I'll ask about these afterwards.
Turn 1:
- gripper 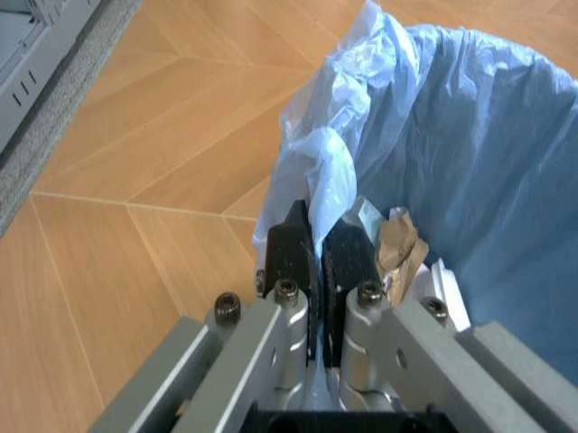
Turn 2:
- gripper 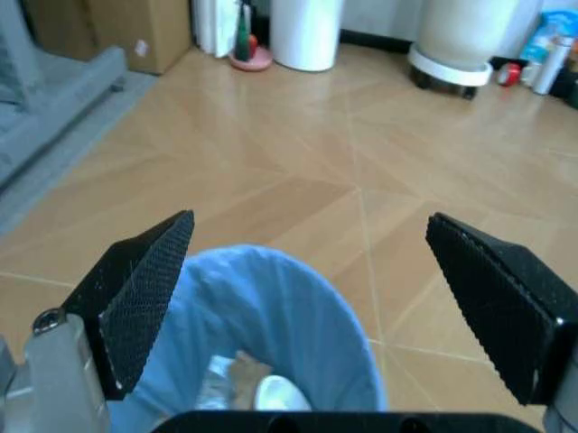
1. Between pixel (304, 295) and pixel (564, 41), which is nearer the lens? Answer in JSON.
{"value": "pixel (304, 295)"}
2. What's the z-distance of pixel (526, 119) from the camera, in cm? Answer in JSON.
{"value_cm": 136.8}
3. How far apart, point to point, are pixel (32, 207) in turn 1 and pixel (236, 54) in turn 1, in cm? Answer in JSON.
{"value_cm": 55.9}
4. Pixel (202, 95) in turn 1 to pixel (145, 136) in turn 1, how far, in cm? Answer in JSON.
{"value_cm": 16.5}
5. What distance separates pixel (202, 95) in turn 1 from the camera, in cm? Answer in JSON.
{"value_cm": 75.7}
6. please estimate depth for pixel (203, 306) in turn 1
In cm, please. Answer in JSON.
{"value_cm": 51.2}
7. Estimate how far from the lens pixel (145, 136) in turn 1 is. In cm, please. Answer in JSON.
{"value_cm": 68.2}
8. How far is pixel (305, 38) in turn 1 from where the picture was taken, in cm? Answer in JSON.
{"value_cm": 90.1}
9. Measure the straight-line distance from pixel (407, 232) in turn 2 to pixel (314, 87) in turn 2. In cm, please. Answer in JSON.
{"value_cm": 75.1}
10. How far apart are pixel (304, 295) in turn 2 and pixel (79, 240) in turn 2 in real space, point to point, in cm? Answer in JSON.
{"value_cm": 57.0}
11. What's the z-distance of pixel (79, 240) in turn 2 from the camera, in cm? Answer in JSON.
{"value_cm": 64.6}
